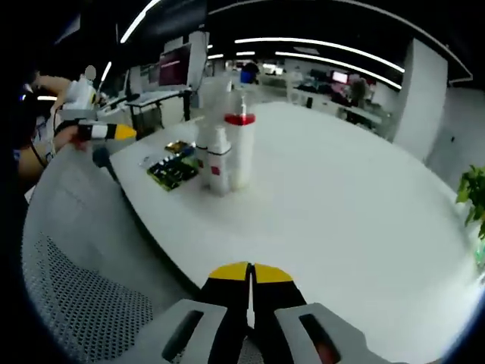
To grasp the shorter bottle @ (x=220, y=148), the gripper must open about 2.9cm.
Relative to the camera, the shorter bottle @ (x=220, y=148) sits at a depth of 21.8cm.
